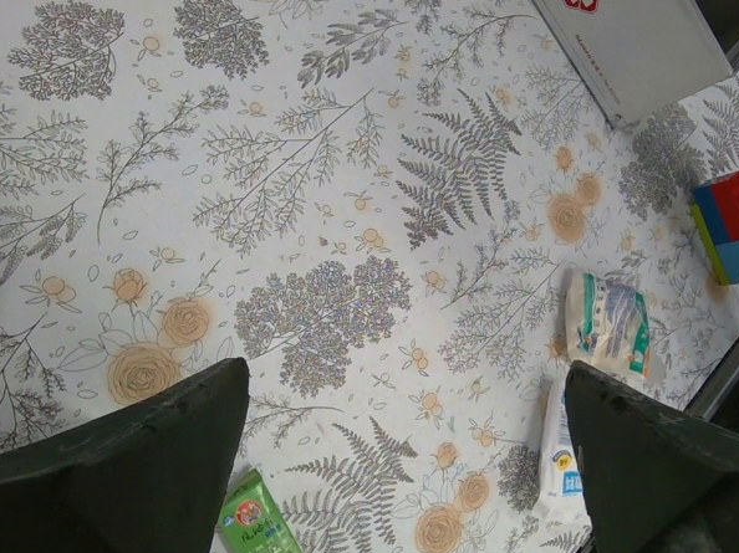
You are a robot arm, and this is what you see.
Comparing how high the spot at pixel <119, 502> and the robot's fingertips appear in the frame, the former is lower.
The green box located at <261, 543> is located 9.4 inches from the end effector's fingertips.
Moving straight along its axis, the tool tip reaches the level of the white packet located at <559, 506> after 2.7 inches.
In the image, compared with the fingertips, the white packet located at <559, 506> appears lower.
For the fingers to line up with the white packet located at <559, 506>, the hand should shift 4.8 inches right.
